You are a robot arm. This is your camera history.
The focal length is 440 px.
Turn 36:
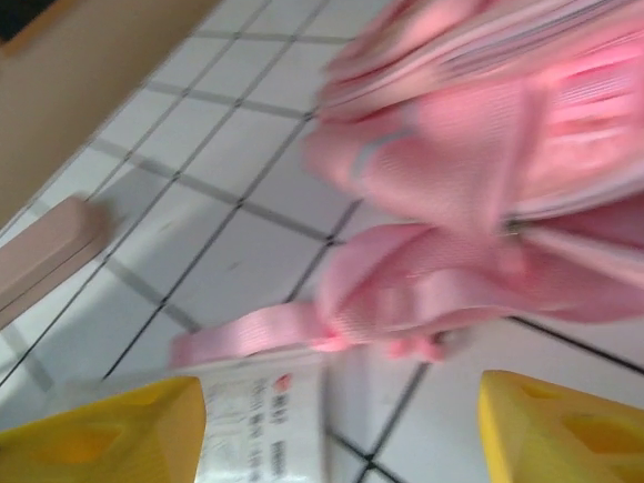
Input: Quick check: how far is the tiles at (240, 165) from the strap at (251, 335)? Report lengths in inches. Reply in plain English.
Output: A string stretched from the tiles at (240, 165) to the strap at (251, 335) would measure 6.7 inches.
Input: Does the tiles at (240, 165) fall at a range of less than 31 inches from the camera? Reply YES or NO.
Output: YES
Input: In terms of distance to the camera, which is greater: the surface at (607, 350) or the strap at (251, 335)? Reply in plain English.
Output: Given the surface at (607, 350) and the strap at (251, 335), the farther one from the lens is the strap at (251, 335).
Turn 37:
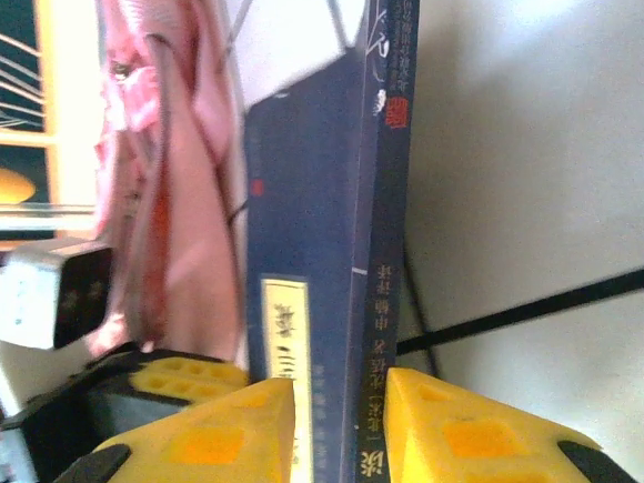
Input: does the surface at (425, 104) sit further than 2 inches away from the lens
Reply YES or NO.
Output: YES
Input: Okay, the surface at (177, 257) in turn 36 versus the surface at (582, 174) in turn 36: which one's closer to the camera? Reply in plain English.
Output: Of the surface at (177, 257) in turn 36 and the surface at (582, 174) in turn 36, the camera is closer to the surface at (582, 174) in turn 36.
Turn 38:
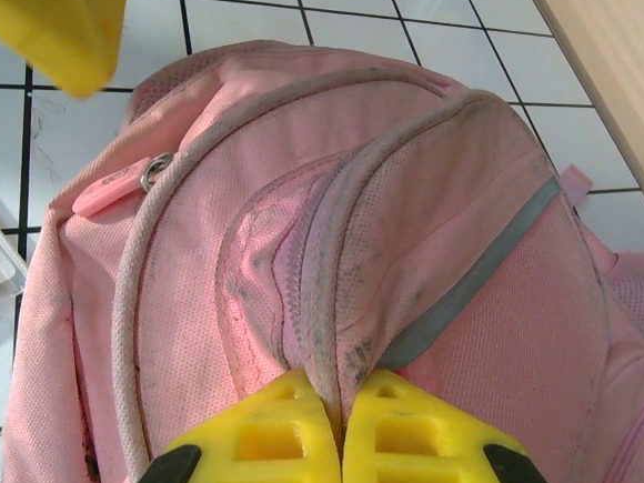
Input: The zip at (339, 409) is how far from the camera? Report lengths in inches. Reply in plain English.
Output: The z-distance from the camera to the zip at (339, 409) is 3.0 inches.
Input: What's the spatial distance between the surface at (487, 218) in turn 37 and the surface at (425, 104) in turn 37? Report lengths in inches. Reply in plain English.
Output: The surface at (487, 218) in turn 37 and the surface at (425, 104) in turn 37 are 1.6 inches apart.
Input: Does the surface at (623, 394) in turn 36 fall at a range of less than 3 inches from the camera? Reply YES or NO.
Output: NO
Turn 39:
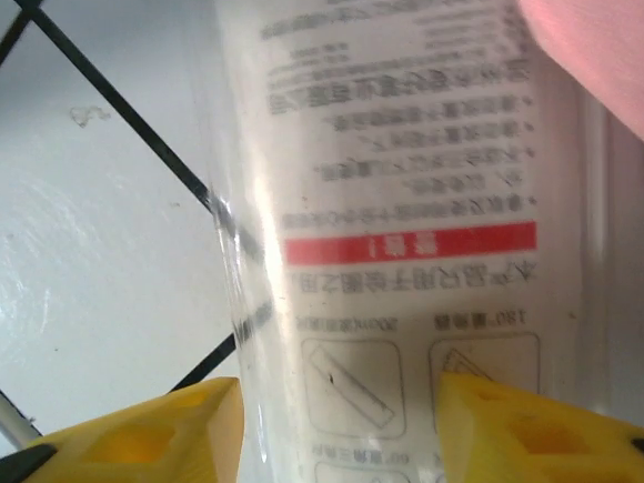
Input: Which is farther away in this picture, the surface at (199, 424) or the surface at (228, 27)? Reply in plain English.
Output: Between the surface at (199, 424) and the surface at (228, 27), the object deeper in the scene is the surface at (228, 27).
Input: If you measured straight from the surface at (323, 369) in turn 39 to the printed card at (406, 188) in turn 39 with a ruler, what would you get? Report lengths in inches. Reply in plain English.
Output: The vector from the surface at (323, 369) in turn 39 to the printed card at (406, 188) in turn 39 has a length of 1.6 inches.
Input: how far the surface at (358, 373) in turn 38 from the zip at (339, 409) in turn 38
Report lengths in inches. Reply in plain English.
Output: Going straight from the surface at (358, 373) in turn 38 to the zip at (339, 409) in turn 38 covers 0.3 inches.
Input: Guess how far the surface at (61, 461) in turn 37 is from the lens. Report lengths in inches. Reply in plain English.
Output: The estimated depth of the surface at (61, 461) in turn 37 from the camera is 6.9 inches.
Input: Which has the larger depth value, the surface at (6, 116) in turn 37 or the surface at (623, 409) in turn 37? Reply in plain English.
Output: Between the surface at (6, 116) in turn 37 and the surface at (623, 409) in turn 37, the greater distance from the camera belongs to the surface at (6, 116) in turn 37.
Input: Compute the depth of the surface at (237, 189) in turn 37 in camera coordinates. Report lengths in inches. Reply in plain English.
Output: From the lens, the surface at (237, 189) in turn 37 is about 10.3 inches away.
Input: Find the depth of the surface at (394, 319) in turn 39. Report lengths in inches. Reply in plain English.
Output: The distance between the lens and the surface at (394, 319) in turn 39 is 3.4 inches.
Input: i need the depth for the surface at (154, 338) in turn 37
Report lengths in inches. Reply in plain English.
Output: Relative to the camera, the surface at (154, 338) in turn 37 sits at a depth of 9.8 inches.
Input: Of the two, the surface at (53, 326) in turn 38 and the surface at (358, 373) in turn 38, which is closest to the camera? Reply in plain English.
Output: In the depth comparison of the surface at (53, 326) in turn 38 and the surface at (358, 373) in turn 38, the closer one is the surface at (358, 373) in turn 38.
